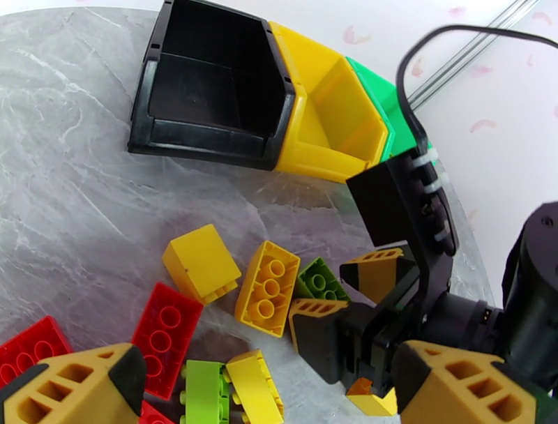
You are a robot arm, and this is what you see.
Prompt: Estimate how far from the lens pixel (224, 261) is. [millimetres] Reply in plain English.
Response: The depth of pixel (224, 261) is 180 millimetres.

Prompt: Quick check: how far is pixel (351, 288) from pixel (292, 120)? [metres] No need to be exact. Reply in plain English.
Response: The straight-line distance between pixel (351, 288) and pixel (292, 120) is 0.16 metres.

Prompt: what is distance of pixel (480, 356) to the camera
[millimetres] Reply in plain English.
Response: From the viewpoint of this photo, pixel (480, 356) is 66 millimetres away.

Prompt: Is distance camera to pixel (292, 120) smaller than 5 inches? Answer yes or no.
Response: no

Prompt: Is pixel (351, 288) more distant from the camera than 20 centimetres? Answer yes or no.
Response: yes

